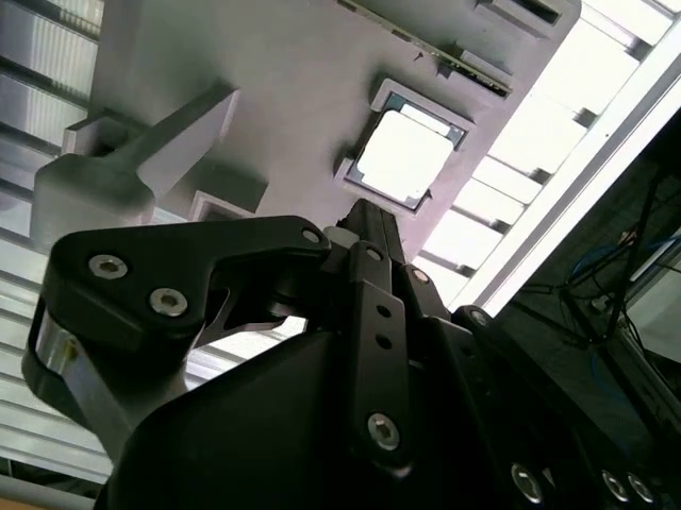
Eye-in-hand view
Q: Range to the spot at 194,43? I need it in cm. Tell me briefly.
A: Around 22cm.
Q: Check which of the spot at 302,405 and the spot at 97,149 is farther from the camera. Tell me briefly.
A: The spot at 97,149 is further away.
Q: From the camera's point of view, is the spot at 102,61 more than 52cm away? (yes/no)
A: No.
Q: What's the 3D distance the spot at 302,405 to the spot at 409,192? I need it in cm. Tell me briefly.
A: About 19cm, straight-line.
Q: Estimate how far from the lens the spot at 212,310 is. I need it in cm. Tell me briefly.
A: It's about 10cm away.
